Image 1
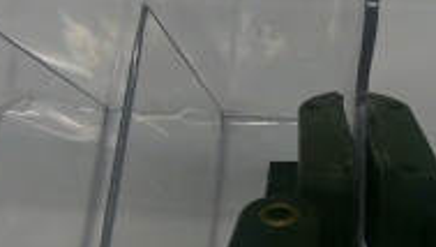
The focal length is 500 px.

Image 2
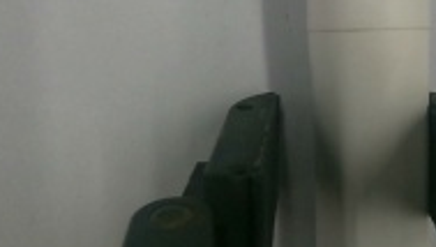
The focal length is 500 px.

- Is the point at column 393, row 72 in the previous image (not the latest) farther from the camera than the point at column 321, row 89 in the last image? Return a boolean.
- true
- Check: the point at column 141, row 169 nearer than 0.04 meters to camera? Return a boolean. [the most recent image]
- false
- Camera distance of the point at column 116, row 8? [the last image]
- 0.101 meters
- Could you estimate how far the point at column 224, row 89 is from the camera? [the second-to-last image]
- 0.183 meters
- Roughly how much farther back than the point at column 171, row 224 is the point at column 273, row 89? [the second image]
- 0.040 meters
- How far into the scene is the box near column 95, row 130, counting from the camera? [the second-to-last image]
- 0.192 meters
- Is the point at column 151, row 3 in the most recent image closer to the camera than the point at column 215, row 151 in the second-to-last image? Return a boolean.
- true
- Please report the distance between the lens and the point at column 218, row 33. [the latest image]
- 0.103 meters
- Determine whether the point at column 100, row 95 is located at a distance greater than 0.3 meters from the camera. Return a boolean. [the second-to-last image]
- false
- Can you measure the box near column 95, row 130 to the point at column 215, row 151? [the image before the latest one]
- 0.045 meters
